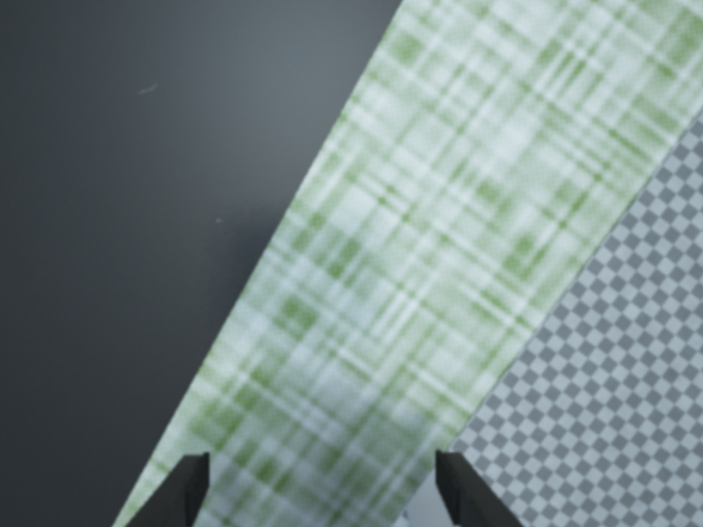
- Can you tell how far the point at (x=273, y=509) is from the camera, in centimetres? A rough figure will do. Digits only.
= 18
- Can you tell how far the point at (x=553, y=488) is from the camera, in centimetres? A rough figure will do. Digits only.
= 104
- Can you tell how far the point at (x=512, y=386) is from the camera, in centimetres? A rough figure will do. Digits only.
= 102
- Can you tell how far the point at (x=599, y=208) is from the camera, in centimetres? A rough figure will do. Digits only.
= 18
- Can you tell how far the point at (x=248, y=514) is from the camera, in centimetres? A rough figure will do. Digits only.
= 18
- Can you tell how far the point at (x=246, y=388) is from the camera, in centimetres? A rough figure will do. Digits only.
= 18
